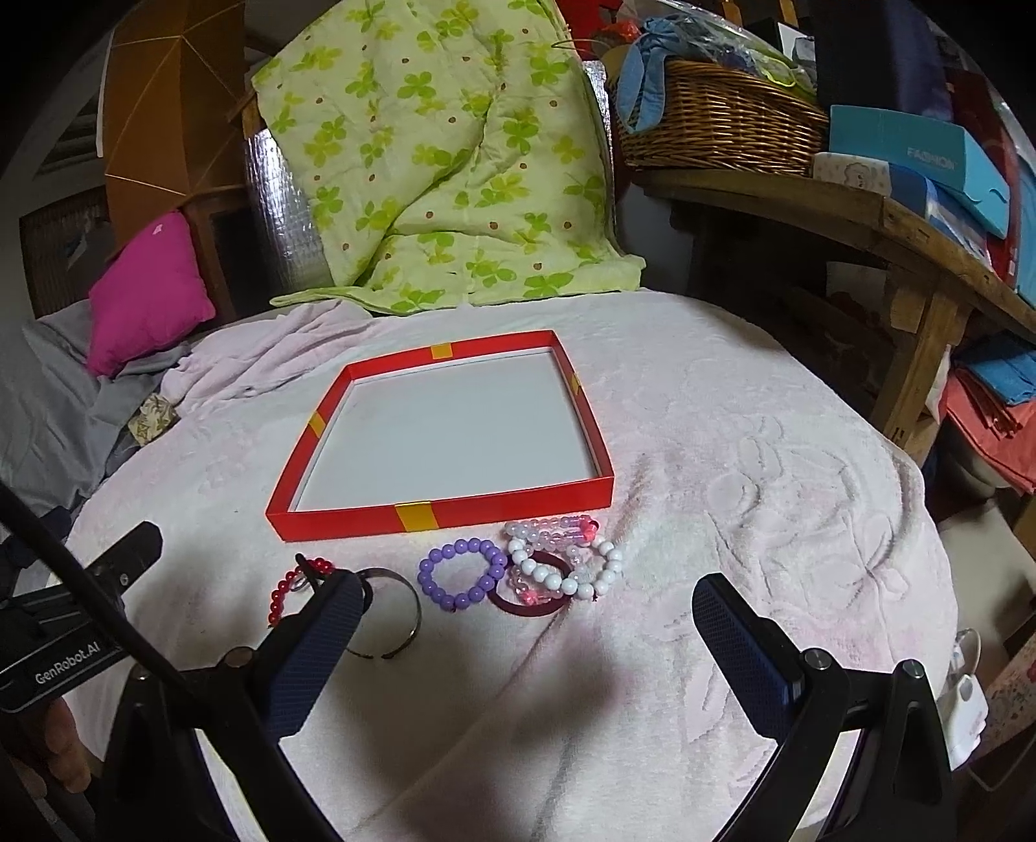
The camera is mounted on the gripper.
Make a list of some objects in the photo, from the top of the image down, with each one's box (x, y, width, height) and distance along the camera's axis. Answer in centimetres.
1. white bead bracelet: [506, 534, 119, 66]; 22.8 cm
2. purple bead bracelet: [416, 538, 92, 73]; 24.2 cm
3. red bead bracelet: [267, 558, 69, 70]; 24.9 cm

